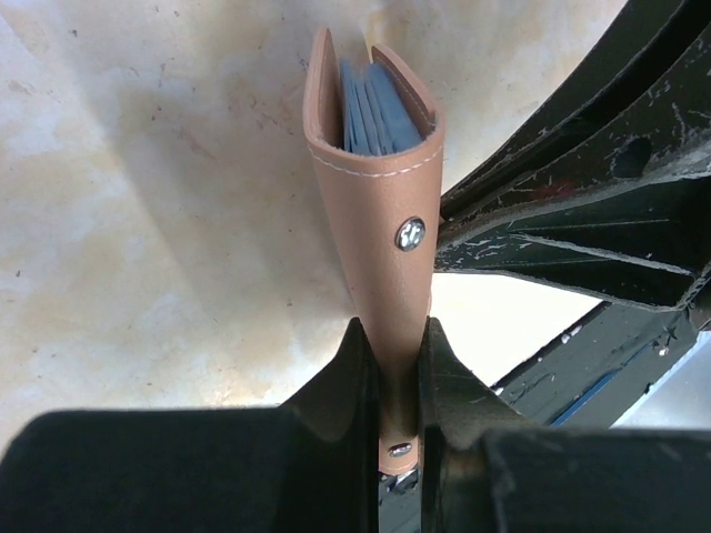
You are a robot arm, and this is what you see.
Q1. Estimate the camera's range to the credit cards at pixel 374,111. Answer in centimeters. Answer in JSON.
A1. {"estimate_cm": 10}

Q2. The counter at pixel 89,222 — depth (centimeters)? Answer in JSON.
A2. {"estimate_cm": 13}

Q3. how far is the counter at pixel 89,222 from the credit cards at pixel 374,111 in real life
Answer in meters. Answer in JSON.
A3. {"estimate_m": 0.08}

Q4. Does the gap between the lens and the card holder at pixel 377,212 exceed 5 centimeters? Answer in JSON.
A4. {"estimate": true}

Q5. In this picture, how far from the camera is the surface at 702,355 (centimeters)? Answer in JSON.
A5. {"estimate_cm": 39}

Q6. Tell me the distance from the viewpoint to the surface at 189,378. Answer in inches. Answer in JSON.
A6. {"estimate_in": 6}

